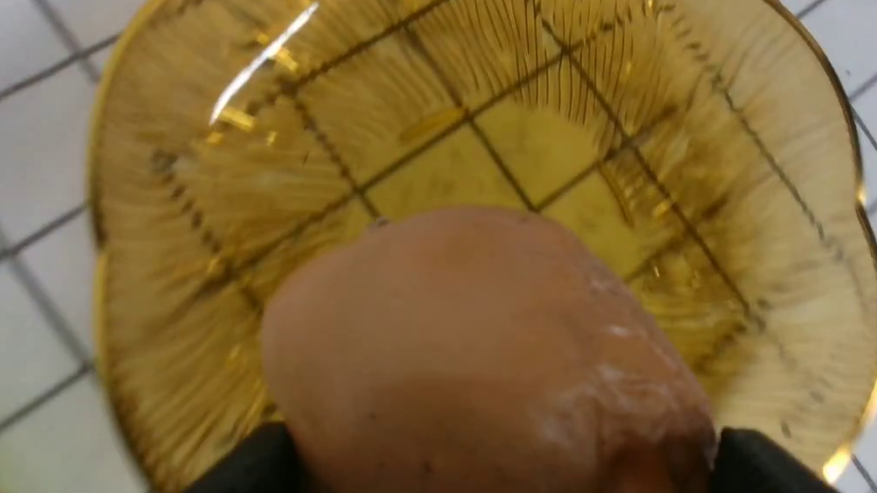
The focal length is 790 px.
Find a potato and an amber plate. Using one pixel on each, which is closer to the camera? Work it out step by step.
Potato: pixel (485, 390), depth: about 9.9 cm
Amber plate: pixel (334, 96), depth: about 26.3 cm
Compare the depths: 9.9 < 26.3
Closer to the camera: potato
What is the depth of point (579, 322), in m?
0.106
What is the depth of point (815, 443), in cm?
26.1
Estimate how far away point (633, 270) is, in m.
0.289
